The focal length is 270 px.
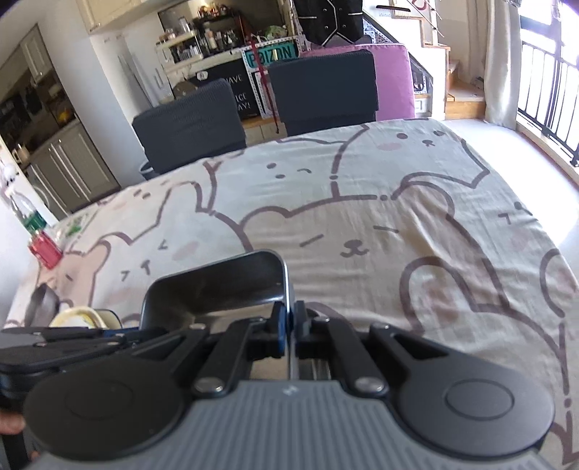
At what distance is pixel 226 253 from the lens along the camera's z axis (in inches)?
15.27

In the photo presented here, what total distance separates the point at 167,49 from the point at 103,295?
81.35 inches

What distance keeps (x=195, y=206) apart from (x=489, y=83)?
275.4cm

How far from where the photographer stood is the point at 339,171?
0.456 metres

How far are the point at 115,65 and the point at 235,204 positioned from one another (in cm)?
221.6

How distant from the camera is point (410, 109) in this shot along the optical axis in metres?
1.660

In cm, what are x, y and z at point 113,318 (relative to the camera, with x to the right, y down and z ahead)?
(-23.7, 9.9, 29.7)

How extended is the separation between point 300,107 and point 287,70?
0.163m

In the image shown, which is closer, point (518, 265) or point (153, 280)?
point (518, 265)

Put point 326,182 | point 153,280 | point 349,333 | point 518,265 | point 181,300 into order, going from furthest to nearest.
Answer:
point 326,182, point 153,280, point 518,265, point 181,300, point 349,333

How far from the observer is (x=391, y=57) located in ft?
4.637

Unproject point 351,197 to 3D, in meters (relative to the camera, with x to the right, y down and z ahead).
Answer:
(0.097, -0.075, 0.409)

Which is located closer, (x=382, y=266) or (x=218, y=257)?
(x=382, y=266)

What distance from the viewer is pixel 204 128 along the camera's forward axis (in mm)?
889

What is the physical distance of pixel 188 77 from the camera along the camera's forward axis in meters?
1.678

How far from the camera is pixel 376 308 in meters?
0.284

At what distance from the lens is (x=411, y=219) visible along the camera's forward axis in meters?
0.353

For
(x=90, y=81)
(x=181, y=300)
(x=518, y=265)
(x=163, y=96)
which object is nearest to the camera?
(x=181, y=300)

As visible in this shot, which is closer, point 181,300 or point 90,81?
point 181,300

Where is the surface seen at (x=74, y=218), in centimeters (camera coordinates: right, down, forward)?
(-64.5, -8.1, 61.5)

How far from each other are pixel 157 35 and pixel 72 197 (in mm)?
1884

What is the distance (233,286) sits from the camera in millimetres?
202

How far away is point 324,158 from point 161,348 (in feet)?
1.564
